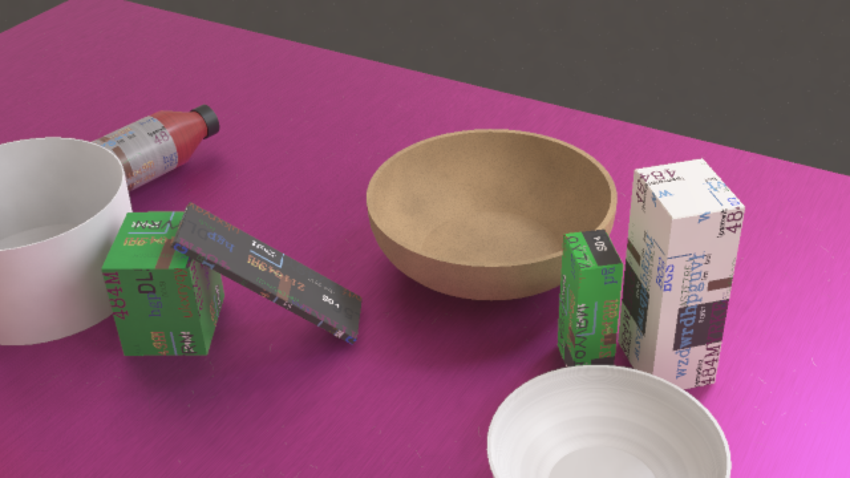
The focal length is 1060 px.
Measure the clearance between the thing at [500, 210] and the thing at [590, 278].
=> approx. 2.5 centimeters
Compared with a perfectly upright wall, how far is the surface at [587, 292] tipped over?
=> approx. 0°
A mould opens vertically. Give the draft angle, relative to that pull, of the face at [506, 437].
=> approx. 38°
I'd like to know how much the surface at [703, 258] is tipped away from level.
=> approx. 90°
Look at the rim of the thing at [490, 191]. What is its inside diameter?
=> approx. 18.5 centimeters
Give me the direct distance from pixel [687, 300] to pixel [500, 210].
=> approx. 25.7 centimeters
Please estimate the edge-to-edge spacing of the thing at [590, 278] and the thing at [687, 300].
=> approx. 1.5 centimeters
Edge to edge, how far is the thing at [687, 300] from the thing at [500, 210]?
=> approx. 4.4 centimeters
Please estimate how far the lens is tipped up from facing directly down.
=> approx. 54°
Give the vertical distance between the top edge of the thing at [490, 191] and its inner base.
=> approx. 5.7 centimeters
